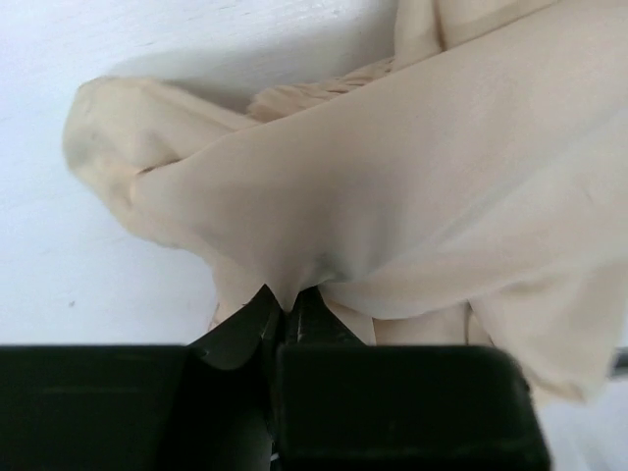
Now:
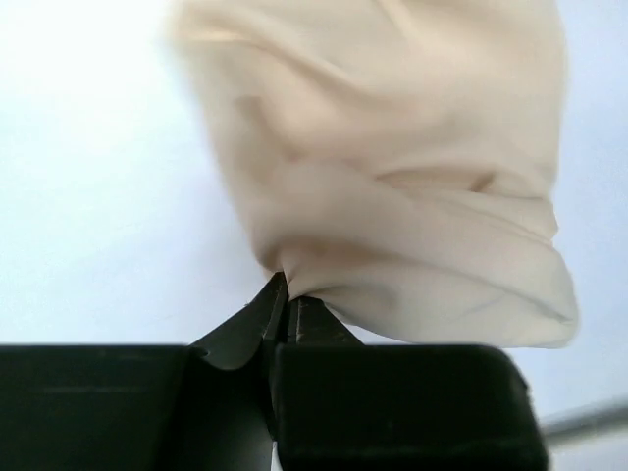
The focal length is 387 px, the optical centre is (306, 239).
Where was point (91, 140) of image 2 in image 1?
out of view
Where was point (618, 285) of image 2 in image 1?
out of view
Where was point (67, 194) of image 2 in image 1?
out of view
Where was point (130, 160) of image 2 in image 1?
out of view
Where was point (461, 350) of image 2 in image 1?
on the gripper
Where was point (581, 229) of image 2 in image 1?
out of view
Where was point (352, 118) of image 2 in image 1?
out of view
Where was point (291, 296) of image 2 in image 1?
on the gripper
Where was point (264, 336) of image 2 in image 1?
on the gripper
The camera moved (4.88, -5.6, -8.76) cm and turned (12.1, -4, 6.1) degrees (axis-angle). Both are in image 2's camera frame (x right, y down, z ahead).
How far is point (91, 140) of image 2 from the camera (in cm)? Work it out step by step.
Same point in image 1: out of view, so can't triangulate
Estimated depth ~ 23.9 cm
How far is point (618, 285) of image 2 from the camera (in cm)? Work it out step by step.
Same point in image 1: out of view, so can't triangulate
Estimated depth ~ 27.5 cm
